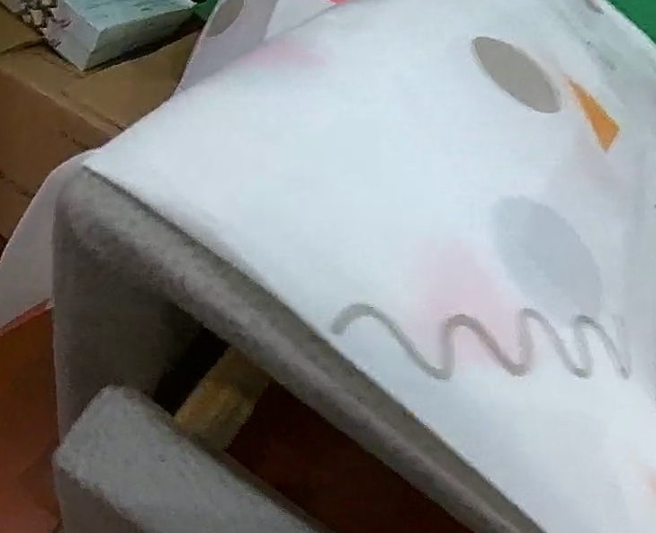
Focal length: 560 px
[request] how far away is the surface at (470, 403) from the camera in this shot
No need to be exact.
[reply] 8 cm.
[request] how far away is the surface at (519, 138) from the camera in this shot
No need to be exact.
[reply] 14 cm.
[request] how far away is the surface at (265, 284) from the camera in this shot
No need to be exact.
[reply] 8 cm.
[request] how far away is the surface at (291, 205) from the camera in this shot
No need to be exact.
[reply] 9 cm.
[request] how far away is the surface at (415, 356) from the camera in this shot
No need to be exact.
[reply] 8 cm.
